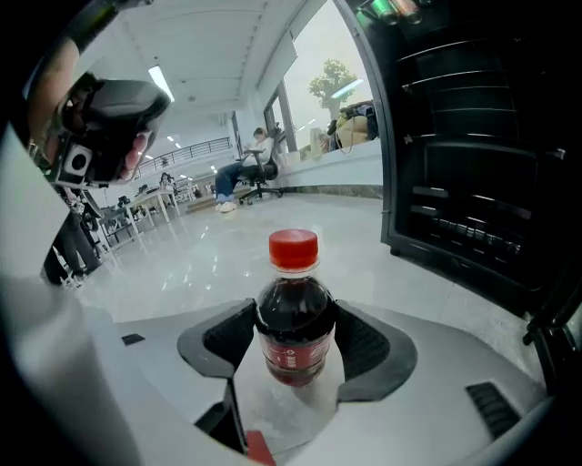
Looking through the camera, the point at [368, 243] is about 37.7 cm away.
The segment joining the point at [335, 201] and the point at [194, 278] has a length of 94.1 cm.
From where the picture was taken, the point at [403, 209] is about 24.5 cm away.
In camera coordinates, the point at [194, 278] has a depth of 34.7 cm.
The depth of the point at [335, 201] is 96.8 cm.
